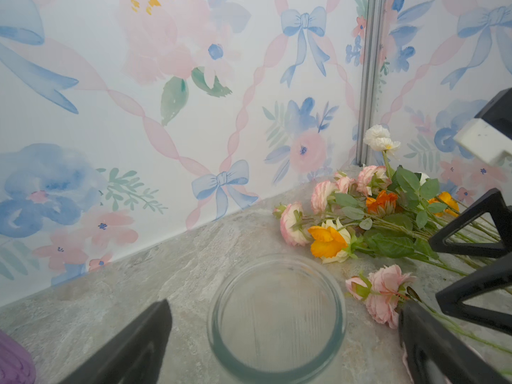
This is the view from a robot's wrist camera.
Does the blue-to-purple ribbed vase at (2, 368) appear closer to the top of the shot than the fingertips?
No.
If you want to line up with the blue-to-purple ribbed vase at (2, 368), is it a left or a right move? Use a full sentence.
Aligning the TCP with the blue-to-purple ribbed vase at (2, 368) requires a shift to the left.
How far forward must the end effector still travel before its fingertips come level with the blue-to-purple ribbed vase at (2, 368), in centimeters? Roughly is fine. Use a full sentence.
Along the tool axis, the blue-to-purple ribbed vase at (2, 368) sits beyond the tool tip by 8 cm.
